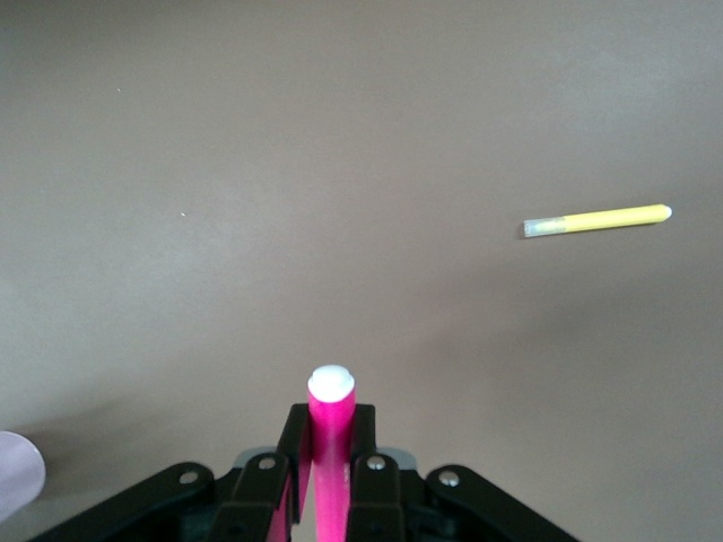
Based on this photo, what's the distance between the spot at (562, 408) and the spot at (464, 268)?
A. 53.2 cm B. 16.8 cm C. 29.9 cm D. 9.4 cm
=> B
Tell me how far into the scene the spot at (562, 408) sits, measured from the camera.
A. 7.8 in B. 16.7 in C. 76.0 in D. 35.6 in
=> B
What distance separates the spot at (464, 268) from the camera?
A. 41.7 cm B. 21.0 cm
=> A
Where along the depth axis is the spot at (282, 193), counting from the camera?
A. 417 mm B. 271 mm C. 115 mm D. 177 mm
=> A
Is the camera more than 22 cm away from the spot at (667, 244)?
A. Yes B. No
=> A
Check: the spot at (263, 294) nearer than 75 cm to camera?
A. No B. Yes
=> B
